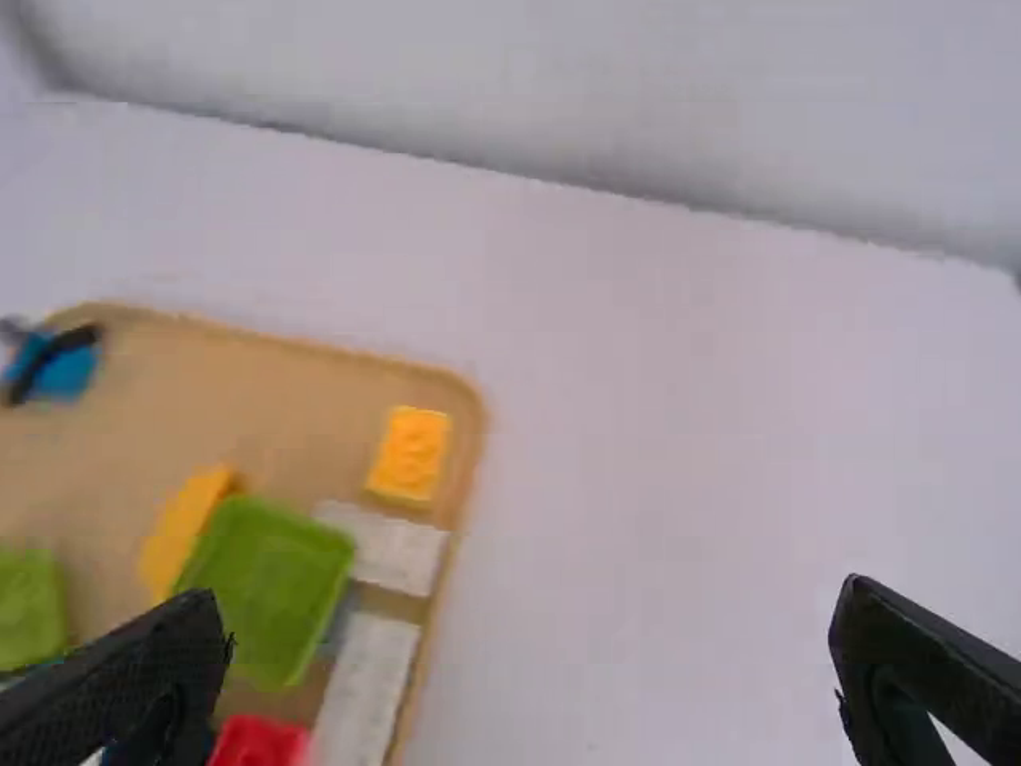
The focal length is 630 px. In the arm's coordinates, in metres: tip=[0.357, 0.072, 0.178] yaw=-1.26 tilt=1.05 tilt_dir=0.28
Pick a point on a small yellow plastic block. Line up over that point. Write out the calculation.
Small yellow plastic block: pixel (409, 458)
Where the gripper would land: (507, 737)
Error right in the image ≈ -0.051 m
Error up in the image ≈ 0.120 m
Image right, in the arm's axes = (cos(yaw), sin(yaw)) = (cos(-1.26), sin(-1.26)) = (0.306, -0.952)
Image up, in the arm's axes = (-sin(yaw), cos(yaw)) = (0.952, 0.306)
Move = error right × image right + error up × image up = -0.051 × (0.306, -0.952) + 0.120 × (0.952, 0.306) = (0.099, 0.085) m
Goal = tip + move = (0.357, 0.072) + (0.099, 0.085) = (0.456, 0.157) m
Length of the move = √(0.099² + 0.085²) = 0.130 m
Lined up before moving (within 0.02 m)? 0.130 ≥ 0.02, so no
